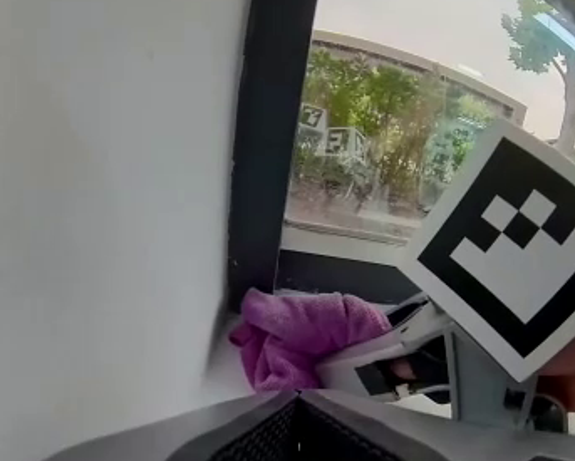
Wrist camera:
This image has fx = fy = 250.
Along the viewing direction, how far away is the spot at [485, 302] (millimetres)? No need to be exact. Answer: 65
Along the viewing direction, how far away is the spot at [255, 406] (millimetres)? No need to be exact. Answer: 80
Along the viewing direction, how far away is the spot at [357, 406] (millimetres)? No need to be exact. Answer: 77
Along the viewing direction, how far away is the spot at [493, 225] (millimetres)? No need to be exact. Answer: 66
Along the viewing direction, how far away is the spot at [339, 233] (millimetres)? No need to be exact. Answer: 329
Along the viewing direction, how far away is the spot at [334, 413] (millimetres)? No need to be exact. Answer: 73
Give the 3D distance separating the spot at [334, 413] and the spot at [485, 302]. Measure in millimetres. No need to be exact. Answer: 63
